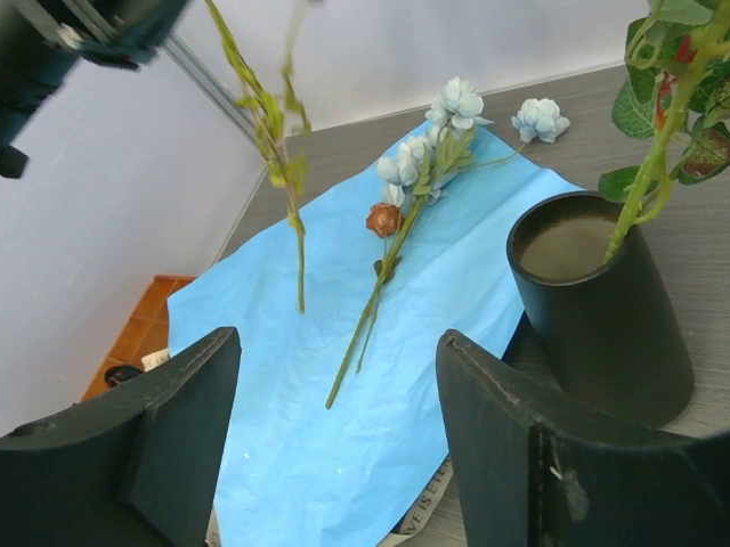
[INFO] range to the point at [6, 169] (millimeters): 310
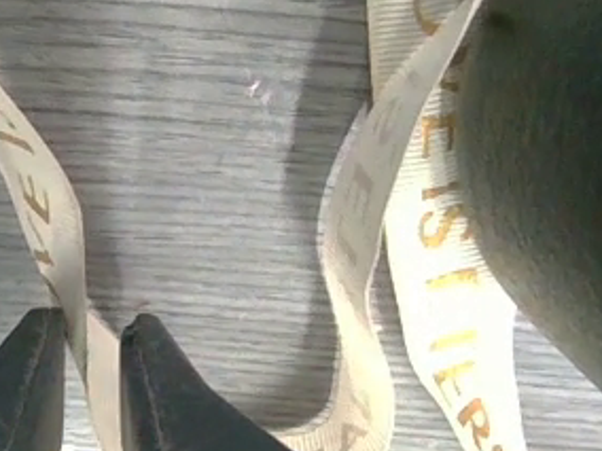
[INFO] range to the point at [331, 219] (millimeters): 162
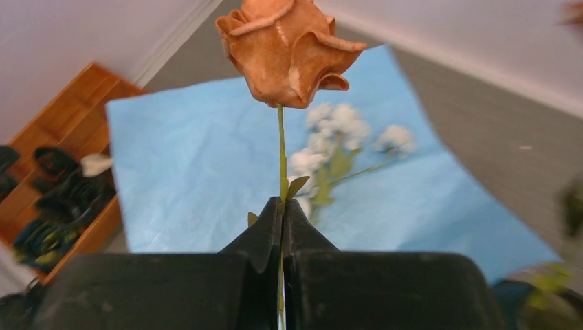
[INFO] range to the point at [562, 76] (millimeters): 515
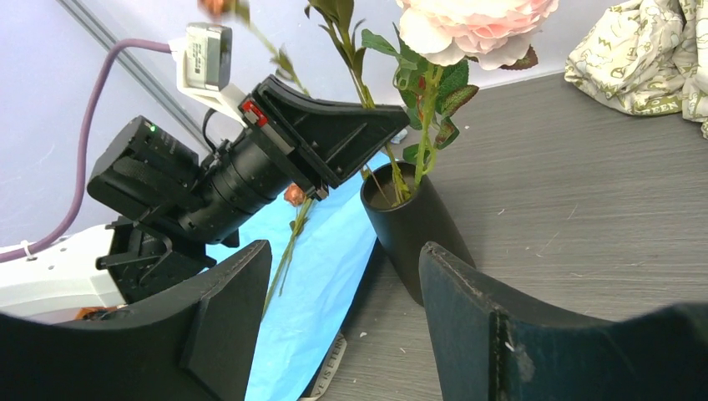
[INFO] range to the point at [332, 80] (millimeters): 830
